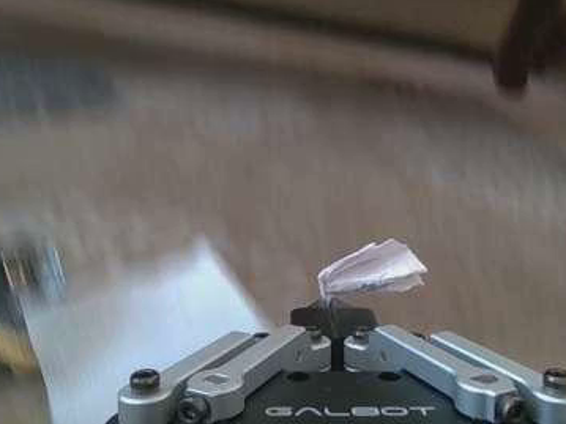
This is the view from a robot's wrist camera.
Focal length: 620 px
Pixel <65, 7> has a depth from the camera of 1563 mm.
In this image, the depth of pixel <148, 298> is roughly 409 mm.
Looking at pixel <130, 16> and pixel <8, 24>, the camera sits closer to pixel <8, 24>.
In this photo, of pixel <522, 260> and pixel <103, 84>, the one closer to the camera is pixel <522, 260>.
